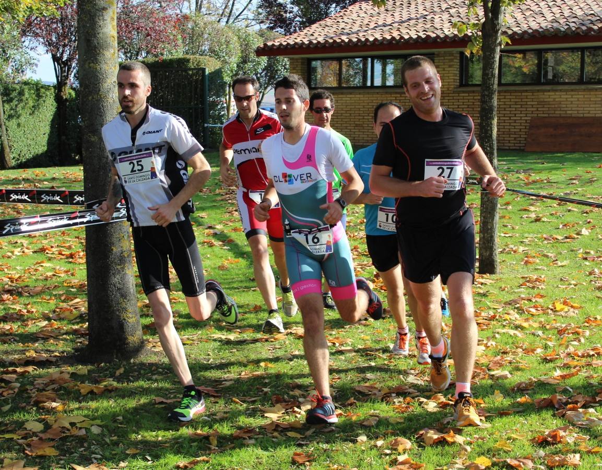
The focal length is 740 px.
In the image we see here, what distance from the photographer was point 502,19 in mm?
9039

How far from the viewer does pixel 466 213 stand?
5027 millimetres

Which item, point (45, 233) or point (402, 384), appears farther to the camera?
point (45, 233)

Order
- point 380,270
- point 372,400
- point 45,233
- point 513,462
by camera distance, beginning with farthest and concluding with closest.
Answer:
point 45,233 → point 380,270 → point 372,400 → point 513,462

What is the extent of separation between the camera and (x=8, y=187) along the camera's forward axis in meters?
17.6

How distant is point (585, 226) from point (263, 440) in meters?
8.64

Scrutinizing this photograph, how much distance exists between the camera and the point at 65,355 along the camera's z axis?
627cm

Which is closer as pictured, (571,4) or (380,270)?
(380,270)

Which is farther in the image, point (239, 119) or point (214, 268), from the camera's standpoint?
point (214, 268)

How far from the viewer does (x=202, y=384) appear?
5.58 meters

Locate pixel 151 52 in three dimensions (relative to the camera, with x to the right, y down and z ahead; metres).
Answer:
(-6.89, -8.42, 34.22)

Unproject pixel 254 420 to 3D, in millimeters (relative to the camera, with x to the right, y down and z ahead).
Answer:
(-308, 1213, 4859)

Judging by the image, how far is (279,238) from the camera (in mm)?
7555

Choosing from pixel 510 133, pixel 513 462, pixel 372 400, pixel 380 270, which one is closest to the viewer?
pixel 513 462

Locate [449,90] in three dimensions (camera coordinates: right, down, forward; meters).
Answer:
(4.87, -4.73, 24.30)

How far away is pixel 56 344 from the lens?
21.6 feet

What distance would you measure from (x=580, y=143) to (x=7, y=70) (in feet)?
78.3

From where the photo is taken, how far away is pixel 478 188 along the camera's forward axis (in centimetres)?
1528

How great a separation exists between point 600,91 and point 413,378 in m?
19.4

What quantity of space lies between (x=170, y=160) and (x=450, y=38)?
19.4 meters

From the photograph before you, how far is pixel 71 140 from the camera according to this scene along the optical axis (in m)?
25.9

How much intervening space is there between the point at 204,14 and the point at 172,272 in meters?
39.7

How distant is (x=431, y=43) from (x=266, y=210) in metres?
19.9
